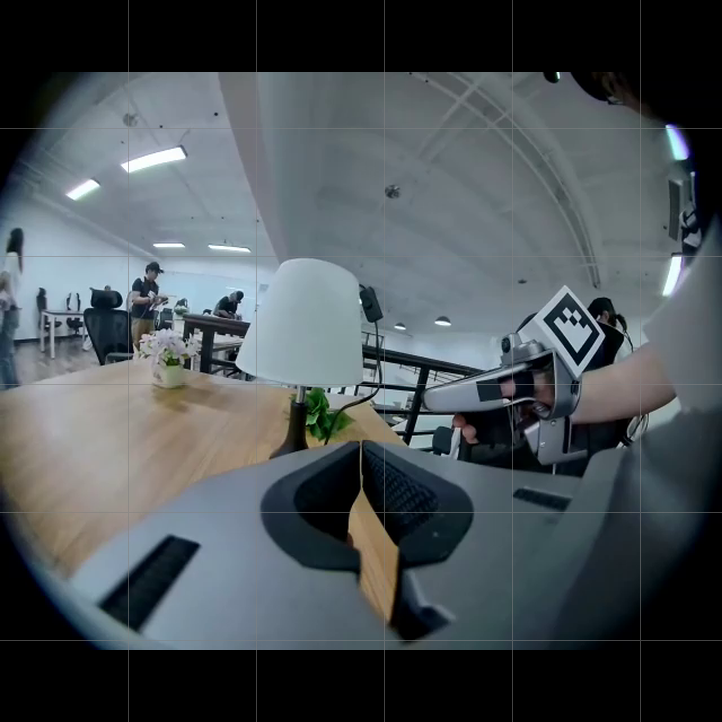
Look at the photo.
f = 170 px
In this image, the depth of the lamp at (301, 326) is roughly 21.3 cm.
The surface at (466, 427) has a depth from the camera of 16.9 cm.
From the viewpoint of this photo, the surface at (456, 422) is 17.3 cm away.
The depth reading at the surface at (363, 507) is 24.4 cm.
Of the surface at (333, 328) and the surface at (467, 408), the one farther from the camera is the surface at (333, 328).
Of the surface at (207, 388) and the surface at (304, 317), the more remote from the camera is the surface at (207, 388).
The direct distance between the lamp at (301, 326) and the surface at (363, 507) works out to 31.5 cm.
